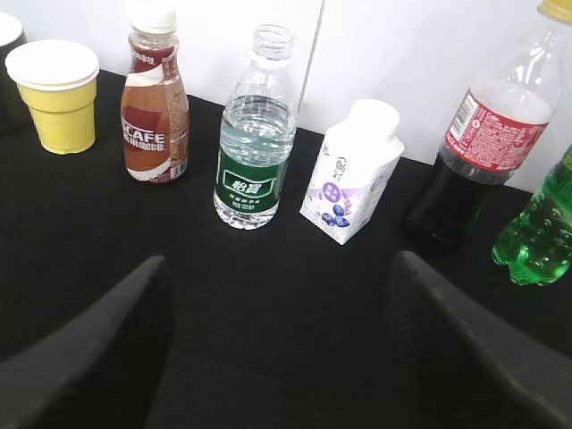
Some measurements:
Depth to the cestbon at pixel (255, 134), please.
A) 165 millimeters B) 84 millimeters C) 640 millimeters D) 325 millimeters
D

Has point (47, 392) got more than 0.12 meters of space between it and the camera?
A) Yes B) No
B

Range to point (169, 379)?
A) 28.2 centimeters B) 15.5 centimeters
A

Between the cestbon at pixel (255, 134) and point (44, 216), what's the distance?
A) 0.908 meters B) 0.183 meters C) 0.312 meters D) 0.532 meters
B

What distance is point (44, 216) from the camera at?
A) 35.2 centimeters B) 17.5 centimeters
A

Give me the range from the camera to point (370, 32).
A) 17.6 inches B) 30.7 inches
A

